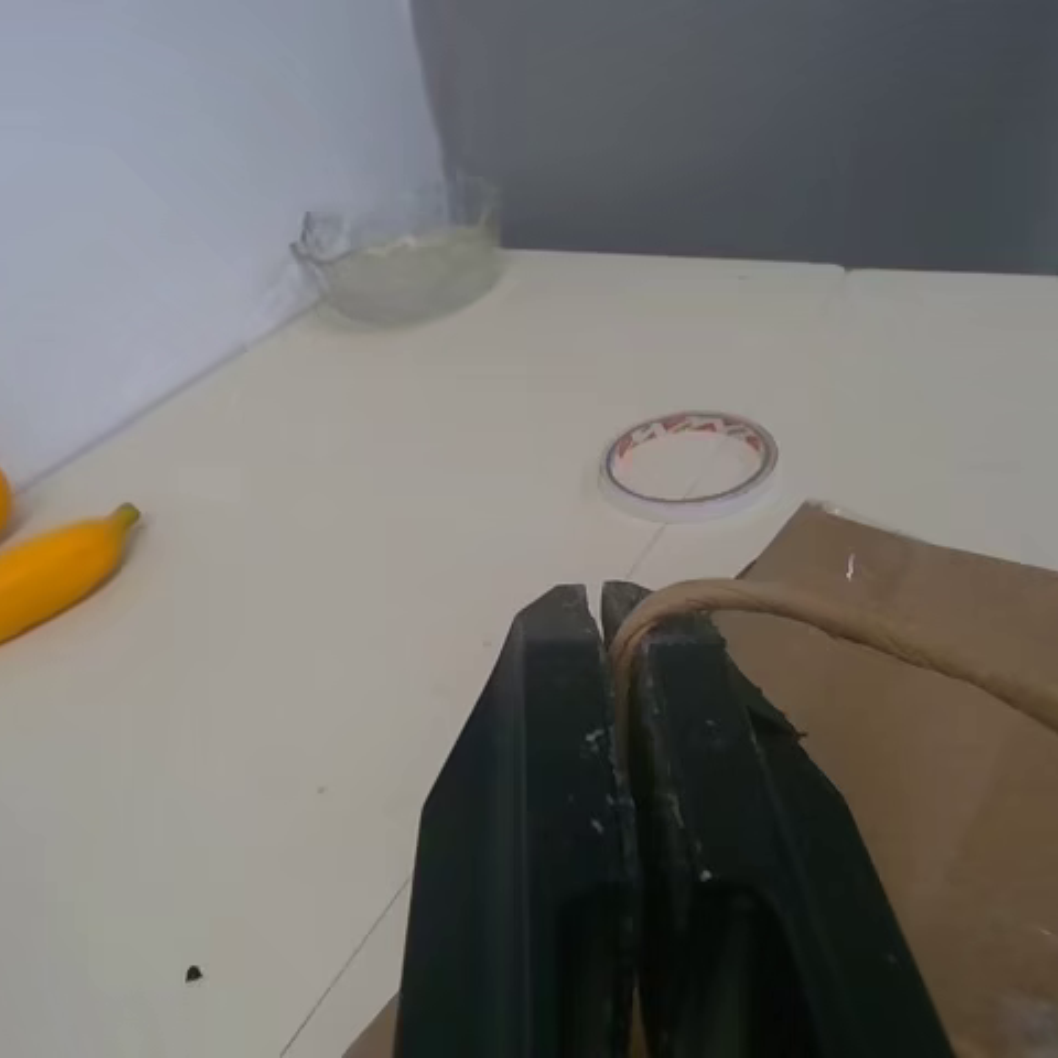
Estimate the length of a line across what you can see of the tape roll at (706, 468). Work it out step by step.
Physical size ≈ 8.8 cm
Edges: (600, 468), (774, 468)
Apparent size = 774 − 600 = 174 px
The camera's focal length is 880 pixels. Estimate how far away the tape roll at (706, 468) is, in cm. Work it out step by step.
Distance = focal length × physical size ÷ apparent size = 880 × 8.8 ÷ 174 = 44.5 cm
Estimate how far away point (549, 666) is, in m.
0.072
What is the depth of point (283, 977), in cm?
27.0
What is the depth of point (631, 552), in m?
0.407
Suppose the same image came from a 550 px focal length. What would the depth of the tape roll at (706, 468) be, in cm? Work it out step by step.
Distance = focal length × physical size ÷ apparent size = 550 × 8.8 ÷ 174 = 27.8 cm
